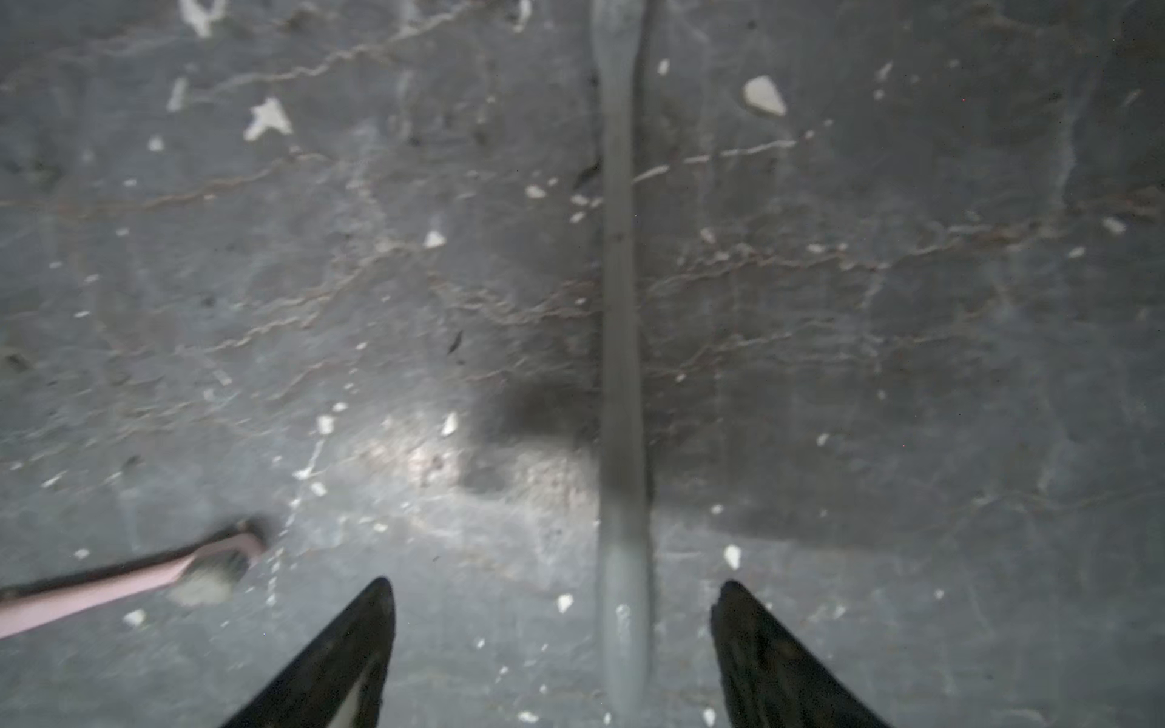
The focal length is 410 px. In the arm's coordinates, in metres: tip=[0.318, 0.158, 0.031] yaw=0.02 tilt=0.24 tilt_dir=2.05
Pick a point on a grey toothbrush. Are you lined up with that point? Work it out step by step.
Grey toothbrush: at (621, 526)
Where the gripper would land: (572, 535)
Gap right in the picture: about 0.013 m
Gap up in the picture: about 0.004 m
Picture right, in the arm's axes = (cos(yaw), sin(yaw)) = (cos(0.02), sin(0.02)) = (1.000, 0.020)
Picture up, in the arm's axes = (-sin(yaw), cos(yaw)) = (-0.020, 1.000)
Move = gap right * picture right + gap up * picture up = 0.013 * (1.000, 0.020) + 0.004 * (-0.020, 1.000) = (0.013, 0.004) m
New position = tip + move = (0.318, 0.158) + (0.013, 0.004) = (0.331, 0.162) m
Distance to move = sqrt(0.013^2 + 0.004^2) = 0.014 m
Lined up (within 0.02 m)? 0.014 < 0.02, so yes
